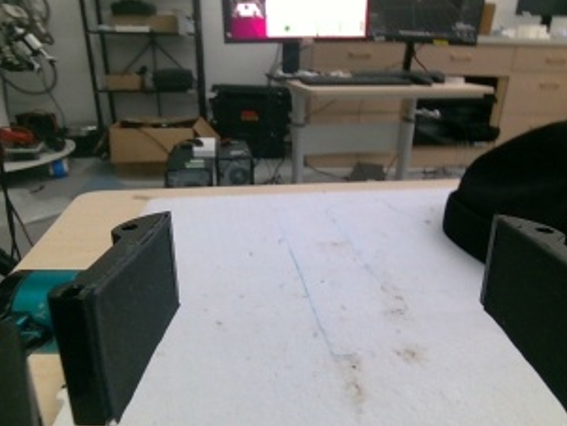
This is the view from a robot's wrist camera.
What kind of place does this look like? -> A lab or workshop
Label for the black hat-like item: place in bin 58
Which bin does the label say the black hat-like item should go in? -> Bin 58
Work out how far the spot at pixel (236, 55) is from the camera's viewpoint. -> Around 3.064 metres.
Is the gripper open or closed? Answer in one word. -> Open
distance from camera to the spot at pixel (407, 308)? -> It's about 0.268 metres away.
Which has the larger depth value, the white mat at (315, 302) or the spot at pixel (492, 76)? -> The spot at pixel (492, 76), by depth.
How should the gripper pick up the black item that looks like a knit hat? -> Pinch a fold of the fabric gently and lift it straight up.
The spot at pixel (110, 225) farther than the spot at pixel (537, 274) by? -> Around 0.336 metres deeper.
